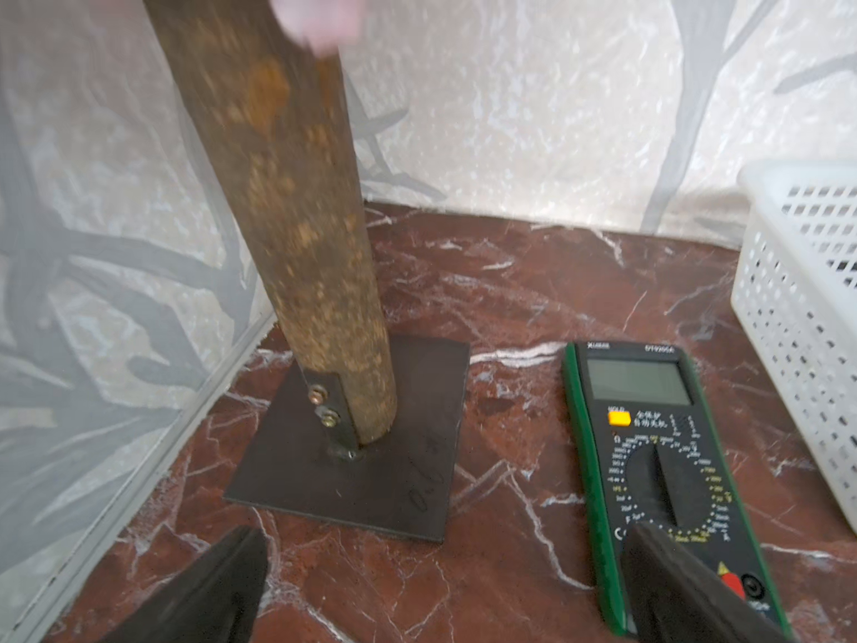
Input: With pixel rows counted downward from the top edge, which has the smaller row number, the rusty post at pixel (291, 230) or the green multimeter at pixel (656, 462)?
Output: the rusty post
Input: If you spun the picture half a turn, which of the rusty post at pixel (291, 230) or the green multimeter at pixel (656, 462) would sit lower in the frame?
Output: the rusty post
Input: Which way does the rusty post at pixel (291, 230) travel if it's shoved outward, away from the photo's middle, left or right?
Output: left
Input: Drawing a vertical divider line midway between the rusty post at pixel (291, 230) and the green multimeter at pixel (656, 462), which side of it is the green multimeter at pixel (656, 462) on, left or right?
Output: right
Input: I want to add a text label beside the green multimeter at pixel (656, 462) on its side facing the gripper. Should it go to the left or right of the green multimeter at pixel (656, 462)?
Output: left
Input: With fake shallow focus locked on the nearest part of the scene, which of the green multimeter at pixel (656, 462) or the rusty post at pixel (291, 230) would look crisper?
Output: the rusty post
